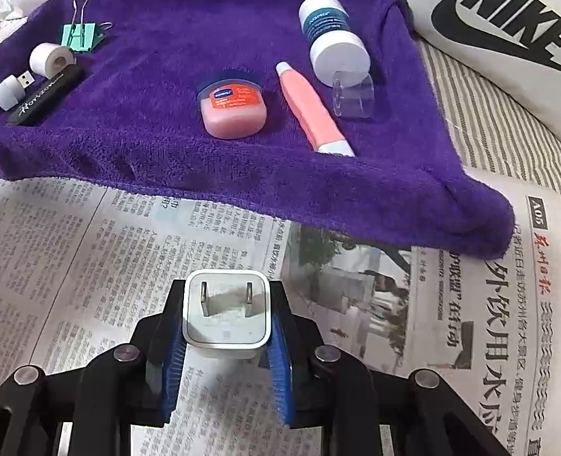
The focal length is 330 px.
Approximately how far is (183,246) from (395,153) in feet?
0.38

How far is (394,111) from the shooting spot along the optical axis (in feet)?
0.59

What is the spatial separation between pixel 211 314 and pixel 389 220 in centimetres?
8.6

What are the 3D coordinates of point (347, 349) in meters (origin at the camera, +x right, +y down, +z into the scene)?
(0.029, 0.050, 0.130)

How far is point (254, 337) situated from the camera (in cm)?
9.9

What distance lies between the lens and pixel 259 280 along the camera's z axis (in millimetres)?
106

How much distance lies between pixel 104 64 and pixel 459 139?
26.1 cm

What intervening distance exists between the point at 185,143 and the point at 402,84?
133mm

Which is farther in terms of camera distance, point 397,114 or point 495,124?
point 495,124

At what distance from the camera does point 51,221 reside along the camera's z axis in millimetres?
148

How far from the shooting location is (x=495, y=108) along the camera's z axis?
213 millimetres

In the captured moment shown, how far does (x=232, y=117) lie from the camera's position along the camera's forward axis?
0.16 meters

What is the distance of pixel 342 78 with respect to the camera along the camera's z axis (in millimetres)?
165

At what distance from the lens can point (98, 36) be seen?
21.3cm

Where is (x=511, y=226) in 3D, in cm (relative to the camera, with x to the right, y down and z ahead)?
(12.0, 0.2, 14.0)

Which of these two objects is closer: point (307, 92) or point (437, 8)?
point (307, 92)

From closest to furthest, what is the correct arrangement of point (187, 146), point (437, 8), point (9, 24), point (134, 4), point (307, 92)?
point (187, 146), point (307, 92), point (437, 8), point (134, 4), point (9, 24)

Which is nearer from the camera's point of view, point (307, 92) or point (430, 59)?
point (307, 92)

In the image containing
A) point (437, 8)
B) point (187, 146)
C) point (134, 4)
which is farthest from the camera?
point (134, 4)

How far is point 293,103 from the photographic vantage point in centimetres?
17.5

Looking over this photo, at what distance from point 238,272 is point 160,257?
5.5cm

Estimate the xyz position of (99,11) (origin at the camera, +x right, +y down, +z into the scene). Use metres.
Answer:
(-0.168, -0.211, 0.234)

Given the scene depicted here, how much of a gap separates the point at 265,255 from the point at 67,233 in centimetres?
10.3
